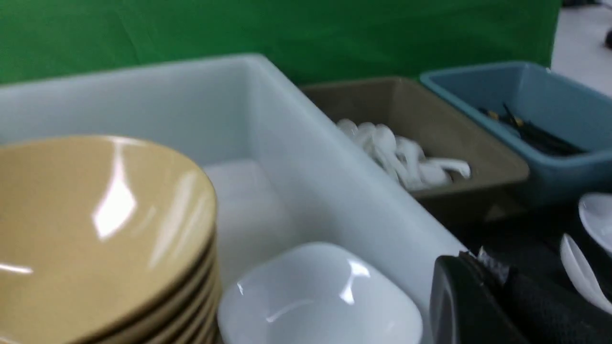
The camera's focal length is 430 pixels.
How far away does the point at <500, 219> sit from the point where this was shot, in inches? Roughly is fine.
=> 22
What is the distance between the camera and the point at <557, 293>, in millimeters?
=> 94
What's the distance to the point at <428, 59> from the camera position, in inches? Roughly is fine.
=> 30
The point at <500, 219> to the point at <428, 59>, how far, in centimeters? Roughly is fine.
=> 35
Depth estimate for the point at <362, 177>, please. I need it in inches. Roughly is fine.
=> 15
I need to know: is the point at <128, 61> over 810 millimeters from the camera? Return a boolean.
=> false
